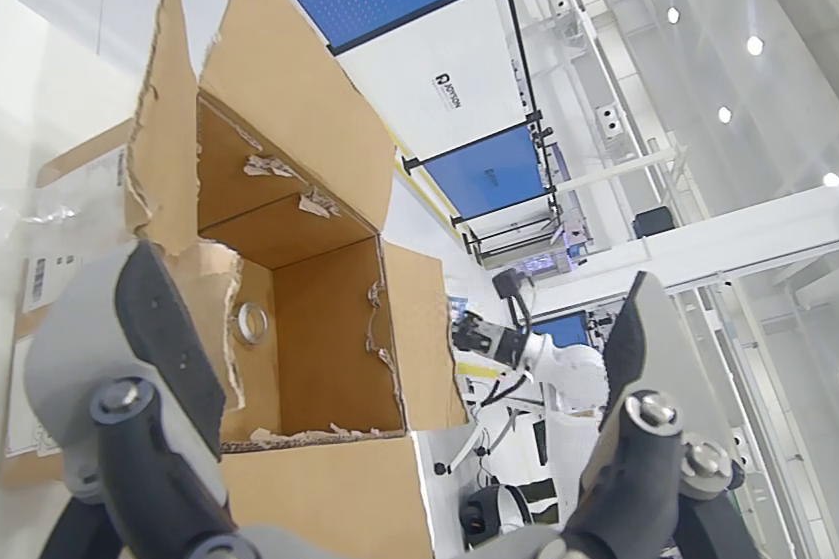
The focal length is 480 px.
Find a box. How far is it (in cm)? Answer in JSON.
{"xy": [306, 288], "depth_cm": 60.2}
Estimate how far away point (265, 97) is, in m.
0.384
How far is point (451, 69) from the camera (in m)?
2.974
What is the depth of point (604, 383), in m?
0.660
